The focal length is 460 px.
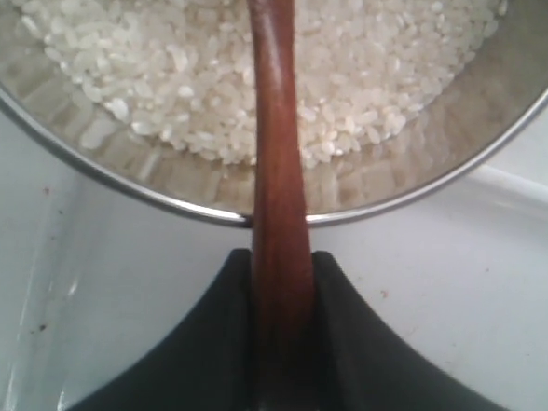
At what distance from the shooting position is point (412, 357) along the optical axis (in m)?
0.080

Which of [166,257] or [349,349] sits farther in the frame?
[166,257]

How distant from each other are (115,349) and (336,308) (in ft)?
0.393

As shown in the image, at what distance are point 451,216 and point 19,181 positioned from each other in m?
0.166

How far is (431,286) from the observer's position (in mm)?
210

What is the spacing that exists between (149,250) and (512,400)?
0.207 meters

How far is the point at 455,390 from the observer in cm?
6.9

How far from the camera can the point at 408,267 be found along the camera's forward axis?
203 millimetres

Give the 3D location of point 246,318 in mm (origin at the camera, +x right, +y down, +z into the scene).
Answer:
(-6, 25, 104)

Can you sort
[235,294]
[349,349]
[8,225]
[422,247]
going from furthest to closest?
1. [422,247]
2. [8,225]
3. [235,294]
4. [349,349]

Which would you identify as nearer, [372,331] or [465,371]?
[372,331]

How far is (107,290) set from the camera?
0.574ft

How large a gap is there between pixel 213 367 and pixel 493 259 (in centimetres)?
17.4

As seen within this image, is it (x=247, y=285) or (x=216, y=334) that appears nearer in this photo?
(x=216, y=334)

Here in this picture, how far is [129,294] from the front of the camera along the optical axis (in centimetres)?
17.7

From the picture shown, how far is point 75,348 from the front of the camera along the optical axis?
0.180m

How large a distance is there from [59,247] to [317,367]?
108mm

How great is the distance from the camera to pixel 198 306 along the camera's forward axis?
0.099 meters

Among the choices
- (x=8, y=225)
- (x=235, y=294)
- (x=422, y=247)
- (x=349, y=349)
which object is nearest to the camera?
(x=349, y=349)

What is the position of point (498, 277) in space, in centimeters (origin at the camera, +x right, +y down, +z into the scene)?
(10.5, 3.3, 21.7)

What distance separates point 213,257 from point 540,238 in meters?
0.150

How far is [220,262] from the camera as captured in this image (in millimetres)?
182

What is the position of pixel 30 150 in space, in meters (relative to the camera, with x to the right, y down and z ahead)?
(-0.079, -0.018, 0.151)
